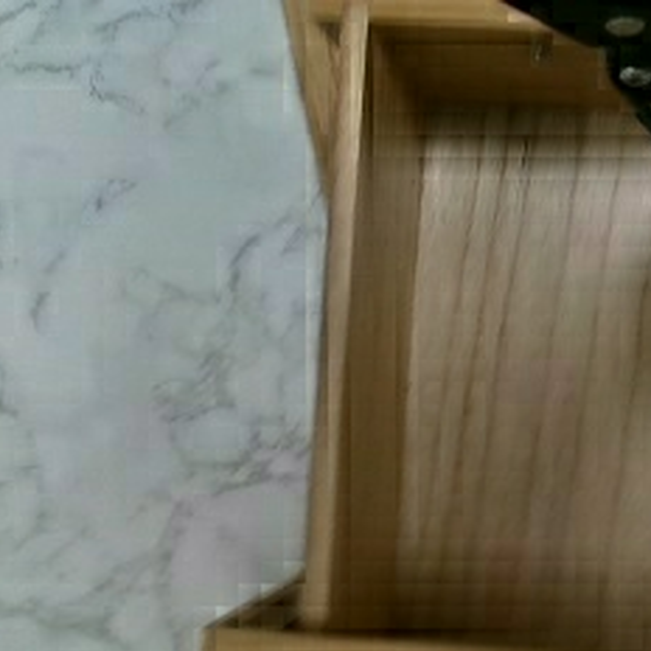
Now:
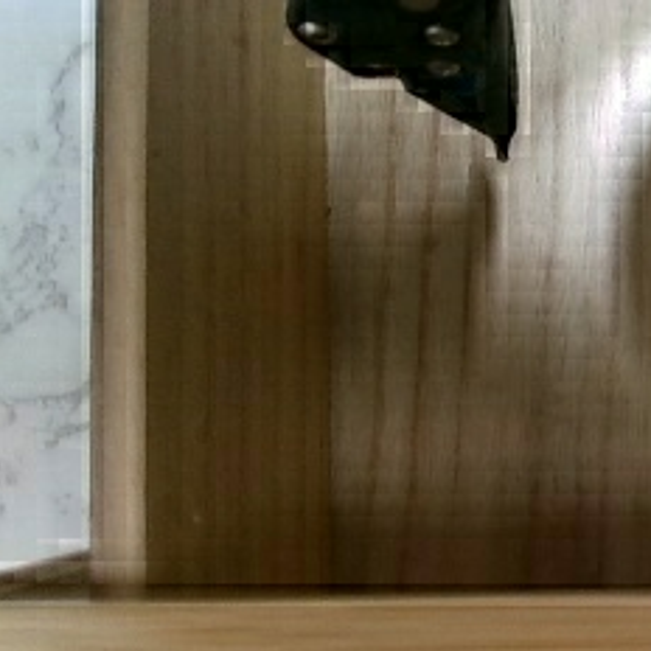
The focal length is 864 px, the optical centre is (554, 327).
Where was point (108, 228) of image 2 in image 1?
[319, 456]
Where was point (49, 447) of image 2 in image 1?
[215, 495]
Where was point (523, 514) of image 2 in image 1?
[507, 578]
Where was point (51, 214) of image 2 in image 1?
[226, 347]
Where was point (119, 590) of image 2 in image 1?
[311, 633]
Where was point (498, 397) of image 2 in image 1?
[498, 507]
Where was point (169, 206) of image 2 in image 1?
[344, 440]
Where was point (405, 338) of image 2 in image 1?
[447, 466]
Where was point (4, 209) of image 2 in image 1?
[195, 339]
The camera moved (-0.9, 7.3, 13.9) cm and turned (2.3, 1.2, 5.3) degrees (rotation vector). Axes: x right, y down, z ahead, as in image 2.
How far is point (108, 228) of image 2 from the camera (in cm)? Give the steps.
In image 1: (319, 456)
Lens distortion: small
With the camera's turn undone = (319, 456) rotated by (-2.3, -1.2, -5.3) degrees = (312, 515)
Parallax in y = 515 - 228 = 287 px
Pixels from centre = 515 - 327 = 188 px
Depth = (focal length * move down - pixels from centre * move ahead) / parallax = (864 * 7.3 - 188 * 13.9) / 287 = (6307.2 - 2613.2) / 287 = 3694 / 287 = 12.9 cm
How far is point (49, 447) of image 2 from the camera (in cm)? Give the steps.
In image 1: (215, 495)
Lens distortion: small
With the camera's turn undone = (215, 495) rotated by (-2.3, -1.2, -5.3) degrees = (210, 565)
Parallax in x = 210 - 49 = 161 px
Pixels from centre = 210 - 554 = -344 px
Depth = (focal length * move right - pixels from centre * move ahead) / parallax = (864 * (-0.9) - (-344) * 13.9) / 161 = (-777.6 - (-4781.6)) / 161 = 4004 / 161 = 24.9 cm
